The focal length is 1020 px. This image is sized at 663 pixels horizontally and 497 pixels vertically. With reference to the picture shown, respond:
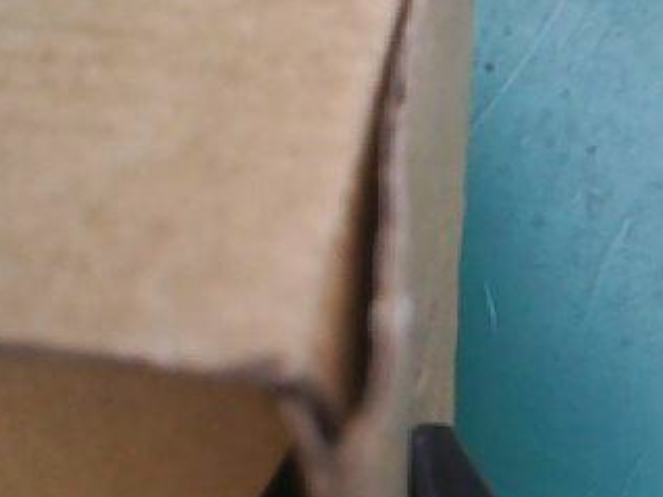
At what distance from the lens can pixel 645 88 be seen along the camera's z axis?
226mm

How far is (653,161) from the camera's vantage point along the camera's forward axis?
225 mm

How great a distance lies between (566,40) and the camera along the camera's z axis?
23.0 centimetres

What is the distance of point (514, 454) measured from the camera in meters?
0.229

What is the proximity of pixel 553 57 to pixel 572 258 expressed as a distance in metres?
0.046

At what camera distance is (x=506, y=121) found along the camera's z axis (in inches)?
9.14

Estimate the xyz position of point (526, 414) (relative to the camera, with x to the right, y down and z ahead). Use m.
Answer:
(0.044, 0.037, 0.229)

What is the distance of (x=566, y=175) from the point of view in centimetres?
22.9

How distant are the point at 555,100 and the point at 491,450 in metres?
0.080

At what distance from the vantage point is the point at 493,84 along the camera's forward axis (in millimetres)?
233

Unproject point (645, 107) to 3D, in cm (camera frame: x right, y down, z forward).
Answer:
(7.0, -3.1, 22.6)

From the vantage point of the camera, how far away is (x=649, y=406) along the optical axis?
0.224 m

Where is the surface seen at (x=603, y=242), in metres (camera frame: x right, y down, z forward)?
(0.061, -0.001, 0.227)

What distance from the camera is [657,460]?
0.733ft
